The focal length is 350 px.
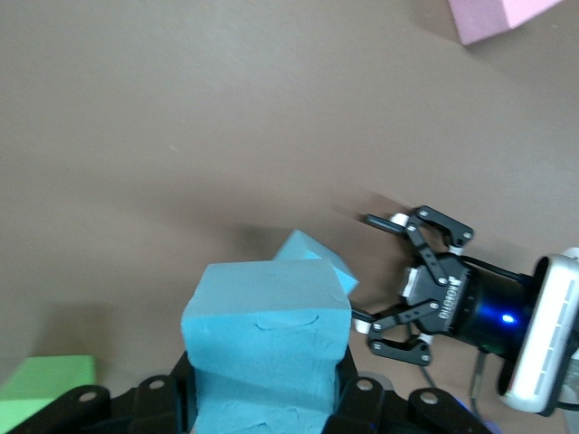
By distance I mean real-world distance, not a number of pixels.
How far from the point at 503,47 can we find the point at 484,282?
0.234 m

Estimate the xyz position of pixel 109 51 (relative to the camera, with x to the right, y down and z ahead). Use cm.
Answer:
(-15.5, -14.3, 29.4)

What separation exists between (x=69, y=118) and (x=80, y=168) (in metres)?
0.044

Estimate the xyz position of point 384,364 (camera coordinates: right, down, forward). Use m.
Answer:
(0.117, 0.182, 0.442)

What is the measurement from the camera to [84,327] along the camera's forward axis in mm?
362

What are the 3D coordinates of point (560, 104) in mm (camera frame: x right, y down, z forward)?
(289, -126, 375)

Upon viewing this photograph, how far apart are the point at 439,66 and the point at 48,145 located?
1.218ft

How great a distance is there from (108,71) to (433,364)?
1.613 ft

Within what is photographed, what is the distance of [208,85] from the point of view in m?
0.314

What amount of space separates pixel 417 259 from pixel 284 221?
0.139 meters

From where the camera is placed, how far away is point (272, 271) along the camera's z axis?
168mm

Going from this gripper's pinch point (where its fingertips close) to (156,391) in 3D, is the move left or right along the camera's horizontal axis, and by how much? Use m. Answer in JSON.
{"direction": "left", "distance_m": 0.033}

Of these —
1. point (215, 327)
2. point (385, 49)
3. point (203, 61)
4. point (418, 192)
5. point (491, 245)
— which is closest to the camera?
point (215, 327)

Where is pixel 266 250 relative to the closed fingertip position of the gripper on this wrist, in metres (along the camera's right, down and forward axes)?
(-0.017, -0.031, 0.206)

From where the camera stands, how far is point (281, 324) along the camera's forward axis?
5.01 inches

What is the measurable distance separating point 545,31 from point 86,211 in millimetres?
484

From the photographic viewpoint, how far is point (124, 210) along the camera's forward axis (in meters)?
0.334

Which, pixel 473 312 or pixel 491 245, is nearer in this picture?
pixel 473 312

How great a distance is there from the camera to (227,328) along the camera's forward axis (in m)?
0.126

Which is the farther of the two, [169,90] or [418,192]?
[418,192]

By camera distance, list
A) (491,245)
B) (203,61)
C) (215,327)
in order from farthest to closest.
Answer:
(491,245) → (203,61) → (215,327)

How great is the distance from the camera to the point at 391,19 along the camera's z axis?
322 mm

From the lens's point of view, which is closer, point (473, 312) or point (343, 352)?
point (343, 352)

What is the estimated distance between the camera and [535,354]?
0.291 m

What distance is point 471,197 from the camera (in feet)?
1.282

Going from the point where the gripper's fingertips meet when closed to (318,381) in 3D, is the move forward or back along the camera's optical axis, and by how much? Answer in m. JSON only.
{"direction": "back", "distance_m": 0.030}

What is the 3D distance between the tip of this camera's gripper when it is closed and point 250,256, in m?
0.209
